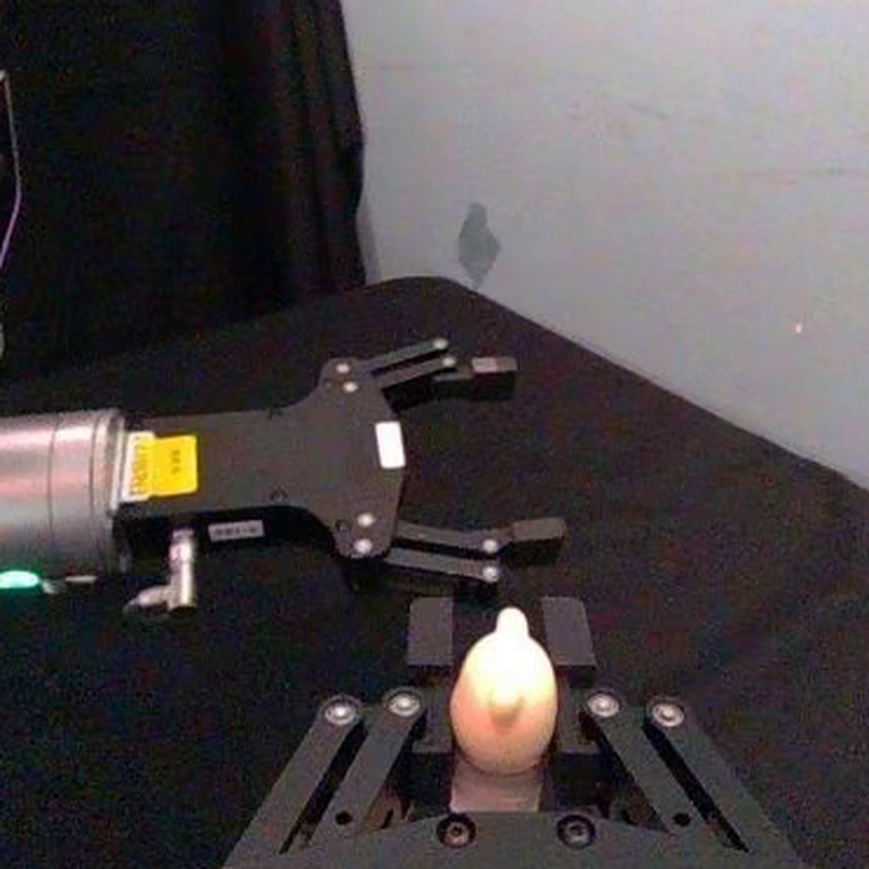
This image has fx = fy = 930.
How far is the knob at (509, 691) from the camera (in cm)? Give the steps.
Actual size ≈ 1.5 cm
Edges: (456, 681), (559, 702)
Size in pixels = √((559 - 456)² + (702 - 681)²) = 105 px
Distance from the camera = focal length · actual size / size in pixels = 930 · 1.5 / 105 = 13.3 cm
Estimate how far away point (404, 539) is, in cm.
30.3
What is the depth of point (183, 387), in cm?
69.0
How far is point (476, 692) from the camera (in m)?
0.13
